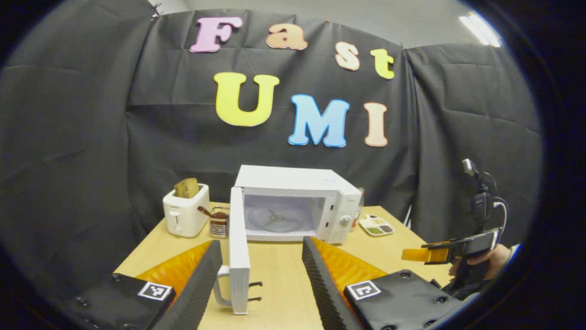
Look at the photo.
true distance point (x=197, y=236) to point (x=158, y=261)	215 millimetres
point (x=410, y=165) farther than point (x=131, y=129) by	502 millimetres
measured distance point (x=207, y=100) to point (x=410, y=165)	1449 millimetres
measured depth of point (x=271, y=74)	972 millimetres
